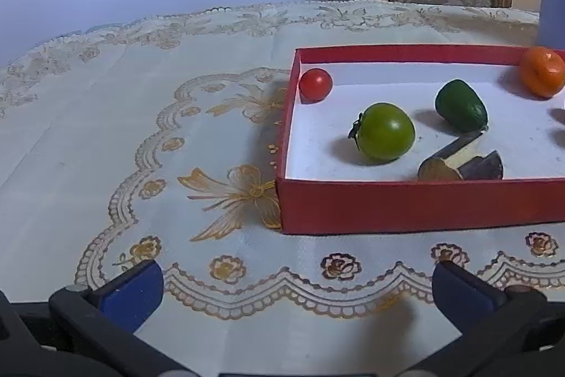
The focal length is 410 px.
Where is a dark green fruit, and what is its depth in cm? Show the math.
Location: (461, 105)
Opposite edges: (442, 86), (482, 132)
Size in pixels = √((482 - 442)² + (132 - 86)²) = 61 px
True size ≈ 4.1 cm
Depth = focal length × true size / size in pixels = 410 × 4.1 / 61 = 27.6 cm
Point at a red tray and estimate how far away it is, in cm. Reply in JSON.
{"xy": [474, 204], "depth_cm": 18.2}
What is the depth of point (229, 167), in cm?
25.4
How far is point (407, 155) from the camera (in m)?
0.251
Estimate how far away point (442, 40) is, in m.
0.446
